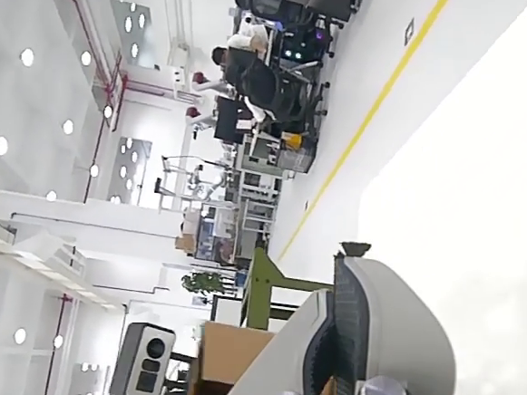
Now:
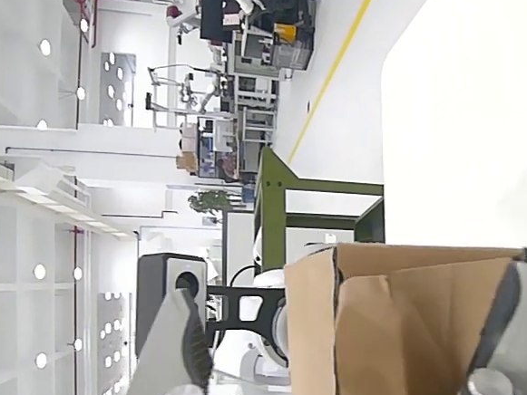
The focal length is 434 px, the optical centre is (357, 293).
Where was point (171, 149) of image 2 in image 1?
[173, 230]
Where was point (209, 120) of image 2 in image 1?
[212, 208]
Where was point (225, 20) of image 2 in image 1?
[238, 124]
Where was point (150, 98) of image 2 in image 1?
[159, 182]
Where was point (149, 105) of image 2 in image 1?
[157, 188]
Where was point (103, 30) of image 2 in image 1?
[125, 118]
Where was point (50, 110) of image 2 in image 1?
[61, 183]
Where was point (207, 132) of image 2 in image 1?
[209, 218]
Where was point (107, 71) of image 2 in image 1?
[123, 153]
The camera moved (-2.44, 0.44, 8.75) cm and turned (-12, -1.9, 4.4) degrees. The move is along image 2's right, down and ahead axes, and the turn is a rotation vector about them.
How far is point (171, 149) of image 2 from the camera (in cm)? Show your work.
In image 1: (173, 230)
Lens distortion: small
With the camera's turn undone = (173, 230) rotated by (12, 1.9, -4.4) degrees = (173, 149)
Parallax in x = 173 − 171 = 2 px, too small to triangulate
Depth ≈ 485.6 cm
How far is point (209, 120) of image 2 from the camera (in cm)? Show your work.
In image 1: (212, 208)
Lens distortion: small
With the camera's turn undone = (212, 208) rotated by (12, 1.9, -4.4) degrees = (209, 122)
Parallax in y = 122 − 120 = 2 px, too small to triangulate
Depth ≈ 495.9 cm
